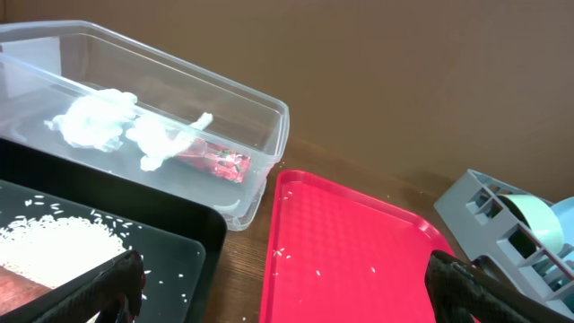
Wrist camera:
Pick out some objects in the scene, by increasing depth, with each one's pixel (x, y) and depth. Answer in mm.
1. white rice pile: [50, 252]; 232 mm
2. black tray: [20, 165]; 264 mm
3. clear plastic container: [87, 93]; 265 mm
4. crumpled white tissue: [151, 135]; 294 mm
5. crumpled white tissue: [91, 121]; 300 mm
6. red plastic tray: [336, 253]; 369 mm
7. gray dish rack: [491, 237]; 470 mm

